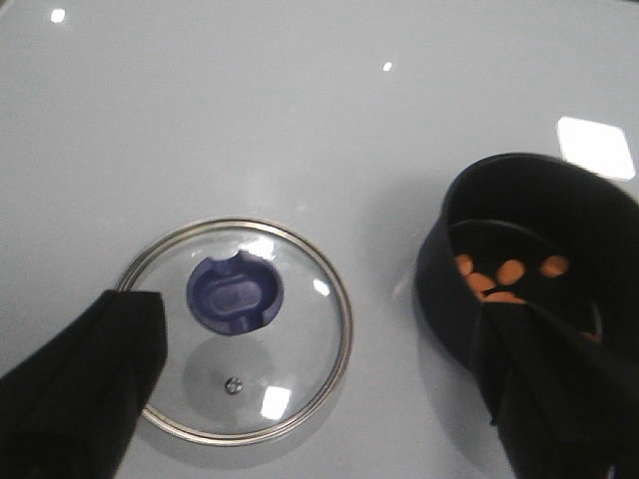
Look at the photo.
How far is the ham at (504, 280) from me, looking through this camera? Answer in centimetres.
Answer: 41 centimetres
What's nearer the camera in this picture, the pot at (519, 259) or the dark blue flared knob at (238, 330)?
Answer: The dark blue flared knob
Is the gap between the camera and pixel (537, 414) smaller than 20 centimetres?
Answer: Yes
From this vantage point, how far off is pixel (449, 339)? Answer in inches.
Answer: 14 inches
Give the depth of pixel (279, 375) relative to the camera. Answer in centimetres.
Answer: 34 centimetres
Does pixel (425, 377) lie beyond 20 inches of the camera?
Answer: No
